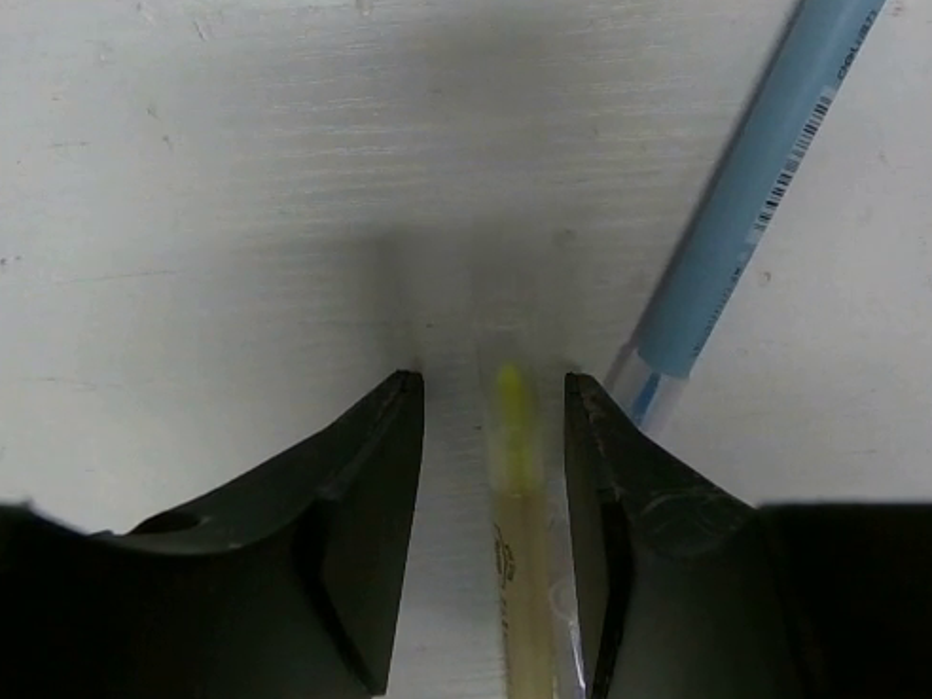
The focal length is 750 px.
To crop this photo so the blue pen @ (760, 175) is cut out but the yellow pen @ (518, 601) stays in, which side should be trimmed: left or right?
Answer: Right.
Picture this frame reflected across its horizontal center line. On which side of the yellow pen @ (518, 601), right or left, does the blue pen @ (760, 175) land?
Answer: Right.
